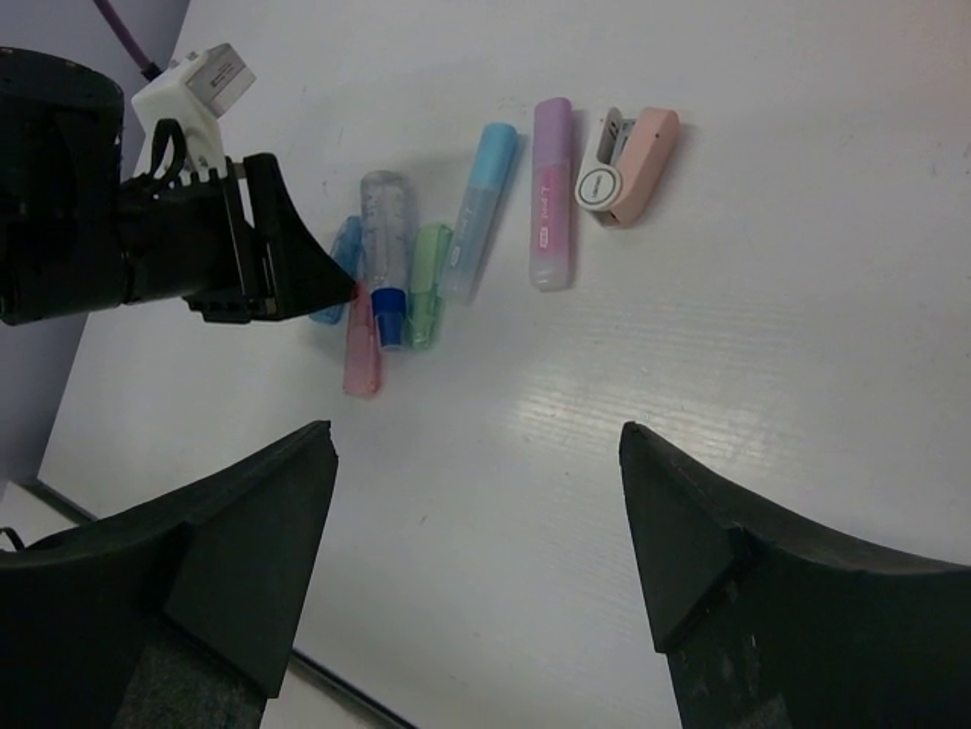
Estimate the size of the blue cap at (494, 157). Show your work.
Real size ≈ 4.4 cm
Opposite edges: (486, 189), (504, 123)
Apparent size = √((504 - 486)² + (189 - 123)²) = 68 px
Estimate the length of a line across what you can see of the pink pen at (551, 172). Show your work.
Real size ≈ 11.6 cm
Opposite edges: (551, 99), (551, 289)
Apparent size = 289 - 99 = 190 px
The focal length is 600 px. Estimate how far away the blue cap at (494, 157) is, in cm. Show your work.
Distance = focal length · real size / apparent size = 600 · 4.4 / 68 = 38.8 cm
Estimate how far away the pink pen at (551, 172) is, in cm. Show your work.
Distance = focal length · real size / apparent size = 600 · 11.6 / 190 = 36.6 cm
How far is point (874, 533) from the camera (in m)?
0.237
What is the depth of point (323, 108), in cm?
51.6
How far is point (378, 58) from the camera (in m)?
0.490
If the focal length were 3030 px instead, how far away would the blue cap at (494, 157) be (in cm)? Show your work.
Distance = focal length · real size / apparent size = 3030 · 4.4 / 68 = 196.1 cm
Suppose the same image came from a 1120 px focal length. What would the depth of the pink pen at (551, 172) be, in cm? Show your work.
Distance = focal length · real size / apparent size = 1120 · 11.6 / 190 = 68.4 cm
